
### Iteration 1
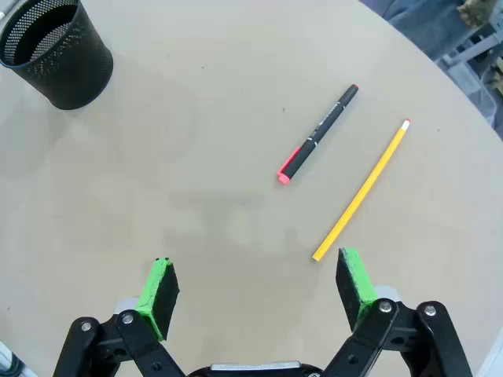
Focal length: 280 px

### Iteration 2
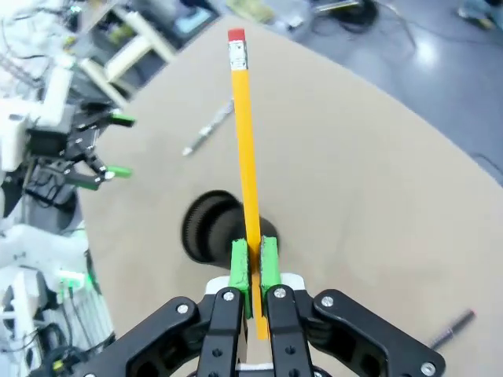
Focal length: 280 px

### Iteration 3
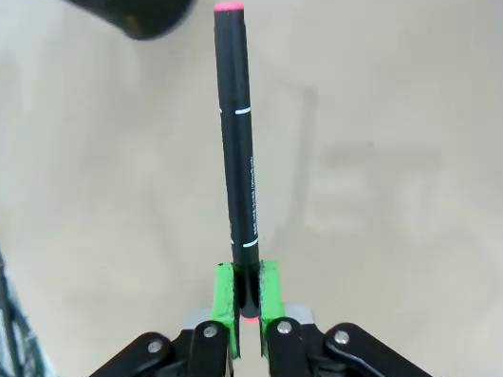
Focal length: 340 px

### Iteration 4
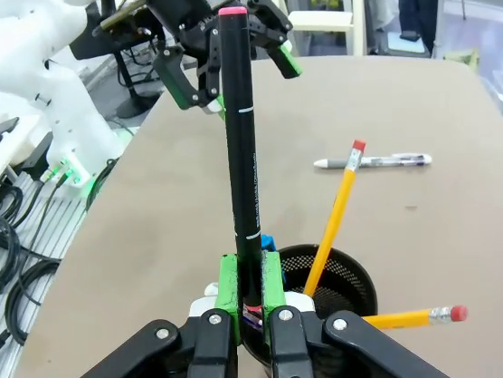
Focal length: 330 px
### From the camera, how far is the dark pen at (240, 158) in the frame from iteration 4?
11.0 centimeters or so.

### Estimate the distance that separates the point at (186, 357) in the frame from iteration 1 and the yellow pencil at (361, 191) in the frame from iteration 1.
My estimate is 22.8 centimeters.

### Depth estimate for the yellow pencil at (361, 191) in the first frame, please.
26.4 centimeters from the camera.

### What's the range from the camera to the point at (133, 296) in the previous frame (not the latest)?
Depth: 26.9 centimeters.

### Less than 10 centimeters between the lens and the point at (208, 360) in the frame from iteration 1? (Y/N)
N

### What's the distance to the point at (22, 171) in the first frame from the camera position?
Depth: 21.8 centimeters.

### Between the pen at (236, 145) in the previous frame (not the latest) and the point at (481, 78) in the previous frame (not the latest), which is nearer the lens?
the pen at (236, 145) in the previous frame (not the latest)

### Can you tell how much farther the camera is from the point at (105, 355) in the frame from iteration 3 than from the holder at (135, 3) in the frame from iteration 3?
7.2 centimeters behind.

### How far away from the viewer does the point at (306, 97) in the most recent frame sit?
Looks like 49.3 centimeters.

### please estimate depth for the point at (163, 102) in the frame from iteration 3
About 25.7 centimeters from the camera.

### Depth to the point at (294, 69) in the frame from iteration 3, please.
Somewhere near 23.0 centimeters.

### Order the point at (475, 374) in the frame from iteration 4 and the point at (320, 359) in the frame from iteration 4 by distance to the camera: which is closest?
The point at (320, 359) in the frame from iteration 4, by the look of it.

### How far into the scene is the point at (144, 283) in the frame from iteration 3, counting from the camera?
26.5 centimeters.

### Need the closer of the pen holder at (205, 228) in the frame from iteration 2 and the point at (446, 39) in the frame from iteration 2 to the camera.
The pen holder at (205, 228) in the frame from iteration 2 is in front.

